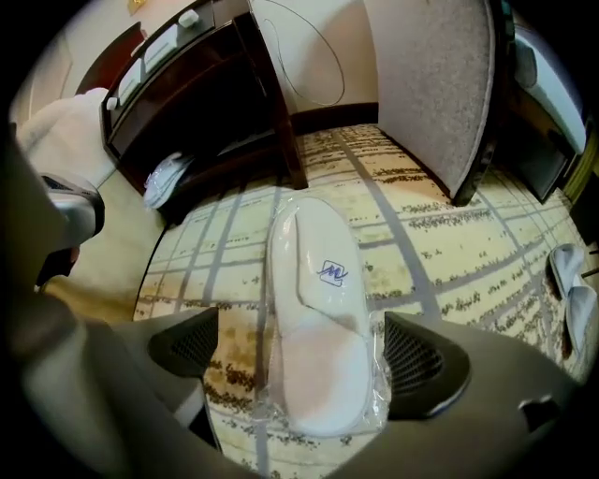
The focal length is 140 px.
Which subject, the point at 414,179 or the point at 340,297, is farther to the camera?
the point at 414,179

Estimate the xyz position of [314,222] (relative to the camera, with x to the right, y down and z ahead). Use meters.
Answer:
(0.019, -0.027, 0.182)

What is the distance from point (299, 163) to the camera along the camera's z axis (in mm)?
286

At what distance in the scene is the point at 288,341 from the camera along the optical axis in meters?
0.128

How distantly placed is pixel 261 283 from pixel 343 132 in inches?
27.40

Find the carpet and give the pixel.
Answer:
(449, 253)

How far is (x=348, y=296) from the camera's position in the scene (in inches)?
5.24

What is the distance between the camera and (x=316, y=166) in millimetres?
392

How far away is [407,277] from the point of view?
0.169m

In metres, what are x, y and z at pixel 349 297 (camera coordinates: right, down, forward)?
(0.049, 0.055, 0.132)

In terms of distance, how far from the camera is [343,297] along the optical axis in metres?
0.132

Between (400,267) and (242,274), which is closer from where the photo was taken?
(400,267)

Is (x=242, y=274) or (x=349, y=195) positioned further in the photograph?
(x=349, y=195)

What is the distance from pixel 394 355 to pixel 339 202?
0.265 meters

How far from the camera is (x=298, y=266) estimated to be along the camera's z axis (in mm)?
151

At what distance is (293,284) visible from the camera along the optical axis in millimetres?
145

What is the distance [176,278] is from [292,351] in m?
0.337

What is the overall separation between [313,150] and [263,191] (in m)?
0.269
